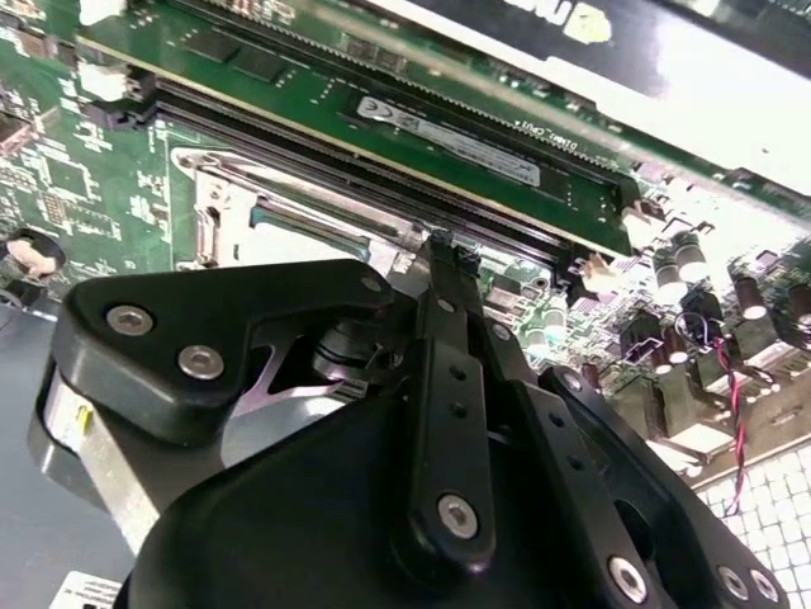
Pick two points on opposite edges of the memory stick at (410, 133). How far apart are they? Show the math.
Actual size ≈ 12.3 cm
Edge pixels: (146, 25), (621, 219)
Size in the image = sqrt((621 - 146)^2 + (219 - 25)^2) = 513 px
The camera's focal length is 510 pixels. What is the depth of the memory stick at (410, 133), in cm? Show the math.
Depth = focal length * actual size / size in the image = 510 * 12.3 / 513 = 12.2 cm
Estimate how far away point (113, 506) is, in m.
0.07
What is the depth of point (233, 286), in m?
0.09
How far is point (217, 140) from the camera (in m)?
0.15
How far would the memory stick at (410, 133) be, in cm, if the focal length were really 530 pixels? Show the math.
Depth = focal length * actual size / size in the image = 530 * 12.3 / 513 = 12.7 cm
